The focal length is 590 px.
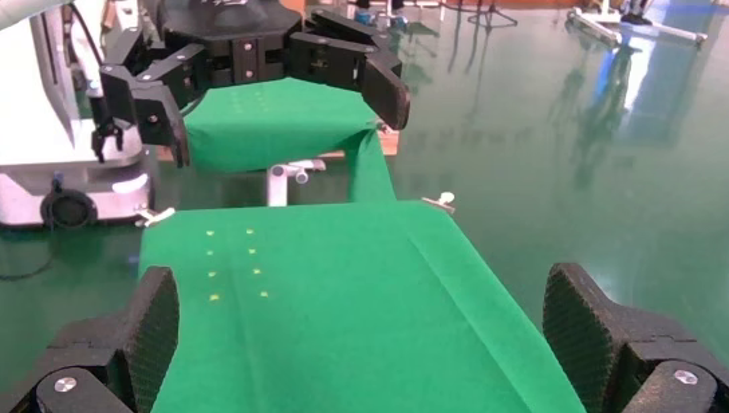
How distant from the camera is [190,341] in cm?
79.2

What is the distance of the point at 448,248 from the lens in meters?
1.077

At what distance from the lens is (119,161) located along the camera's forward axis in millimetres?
2095

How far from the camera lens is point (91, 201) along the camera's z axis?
6.965 ft

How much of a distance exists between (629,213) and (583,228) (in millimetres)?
265

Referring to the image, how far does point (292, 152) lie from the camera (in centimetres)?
158.2

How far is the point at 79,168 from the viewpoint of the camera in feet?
6.772

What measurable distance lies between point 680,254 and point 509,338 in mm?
1785

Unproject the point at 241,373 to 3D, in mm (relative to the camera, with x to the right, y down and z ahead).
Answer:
(-163, 221, 752)

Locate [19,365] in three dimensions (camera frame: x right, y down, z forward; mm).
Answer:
(-982, 450, 1565)

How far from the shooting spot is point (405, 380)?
30.31 inches

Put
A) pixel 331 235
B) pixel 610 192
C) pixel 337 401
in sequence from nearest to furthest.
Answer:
pixel 337 401 → pixel 331 235 → pixel 610 192

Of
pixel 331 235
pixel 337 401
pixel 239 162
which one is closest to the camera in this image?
pixel 337 401

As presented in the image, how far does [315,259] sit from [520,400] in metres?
0.419

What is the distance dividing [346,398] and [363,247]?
0.373 m

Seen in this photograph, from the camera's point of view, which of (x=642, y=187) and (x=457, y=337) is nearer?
(x=457, y=337)

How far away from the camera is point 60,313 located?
1765 millimetres

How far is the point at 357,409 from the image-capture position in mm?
718

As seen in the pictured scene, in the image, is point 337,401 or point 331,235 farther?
point 331,235

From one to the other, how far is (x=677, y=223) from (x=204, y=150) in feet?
6.674

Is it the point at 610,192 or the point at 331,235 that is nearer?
the point at 331,235

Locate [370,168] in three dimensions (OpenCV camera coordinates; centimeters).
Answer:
(1.4, -11.1, 175.3)

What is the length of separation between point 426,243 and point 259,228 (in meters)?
0.314
